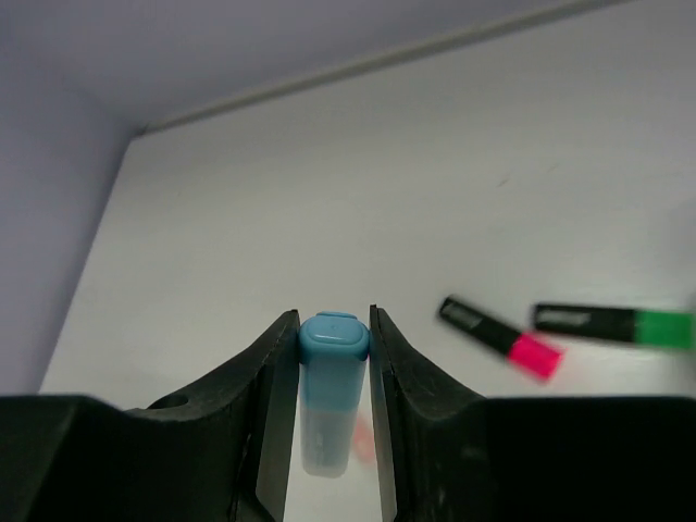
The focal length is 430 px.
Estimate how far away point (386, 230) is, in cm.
45.4
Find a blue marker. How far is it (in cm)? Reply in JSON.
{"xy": [334, 339], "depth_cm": 13.5}
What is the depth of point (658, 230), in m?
0.338
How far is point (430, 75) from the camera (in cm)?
51.1
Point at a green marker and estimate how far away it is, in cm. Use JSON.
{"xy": [626, 325], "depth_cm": 30.9}
